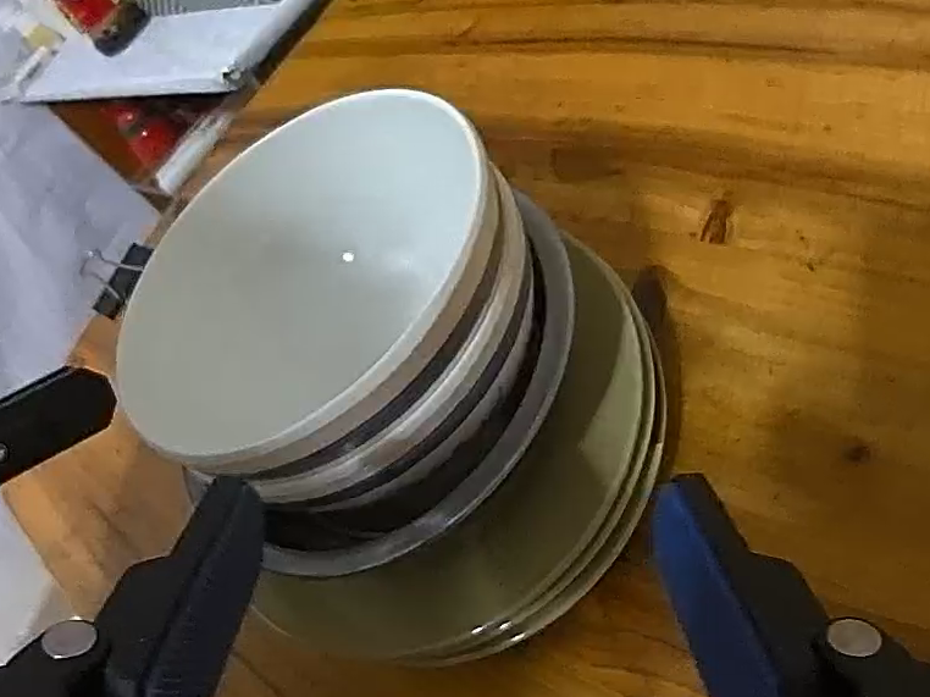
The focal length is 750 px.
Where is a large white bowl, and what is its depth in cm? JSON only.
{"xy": [295, 297], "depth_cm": 20.2}
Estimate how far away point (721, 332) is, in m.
0.221
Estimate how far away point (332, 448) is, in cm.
14.8
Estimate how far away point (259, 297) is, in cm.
20.4
